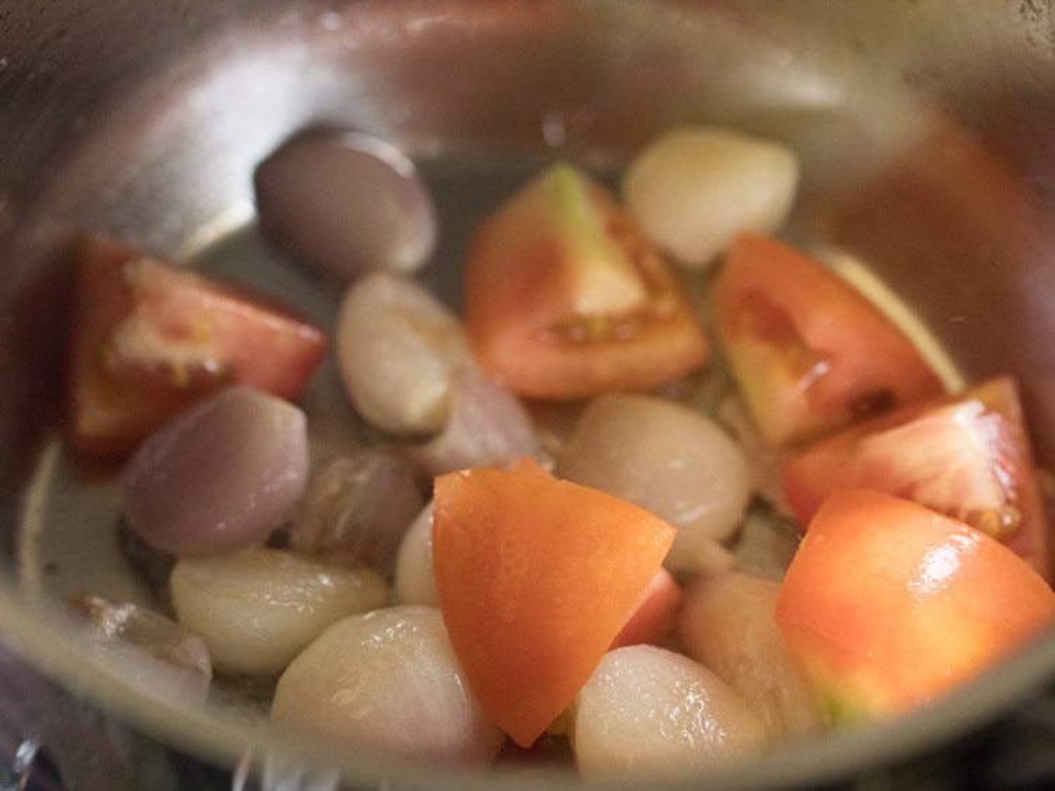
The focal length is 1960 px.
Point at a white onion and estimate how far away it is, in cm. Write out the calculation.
Pixel: (387, 691)
Edge pixels: (291, 666), (502, 733)
Apparent size = √((502 − 291)² + (733 − 666)²) = 221 px
Real size ≈ 3.2 cm
Distance from the camera = focal length × real size ÷ apparent size = 1960 × 3.2 ÷ 221 = 28.4 cm
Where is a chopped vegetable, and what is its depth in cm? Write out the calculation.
Pixel: (538, 584)
Edge pixels: (521, 745), (546, 475)
Apparent size = √((546 − 521)² + (745 − 475)²) = 271 px
Real size ≈ 3.9 cm
Distance from the camera = focal length × real size ÷ apparent size = 1960 × 3.9 ÷ 271 = 28.2 cm
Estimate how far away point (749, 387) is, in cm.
34.4
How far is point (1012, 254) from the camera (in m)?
0.359
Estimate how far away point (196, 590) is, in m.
0.306
